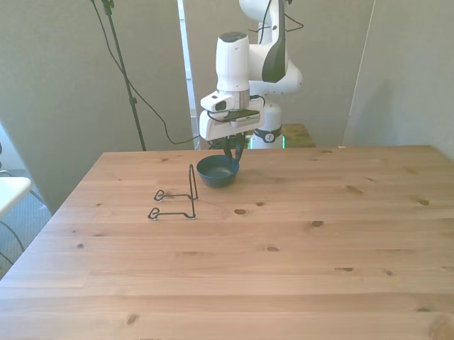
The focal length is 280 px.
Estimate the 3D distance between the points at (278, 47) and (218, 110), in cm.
22.4
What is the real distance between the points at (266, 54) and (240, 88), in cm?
11.7
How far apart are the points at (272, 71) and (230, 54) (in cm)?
12.9
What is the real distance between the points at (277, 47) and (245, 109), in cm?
17.4
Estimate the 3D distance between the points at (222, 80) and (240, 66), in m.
0.056
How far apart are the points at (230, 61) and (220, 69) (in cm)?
3.3
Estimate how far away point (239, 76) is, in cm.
68.2
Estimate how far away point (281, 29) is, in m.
0.748
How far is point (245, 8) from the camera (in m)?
0.824
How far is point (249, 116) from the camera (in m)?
0.785
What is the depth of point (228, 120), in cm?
75.3
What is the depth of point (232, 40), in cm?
64.9
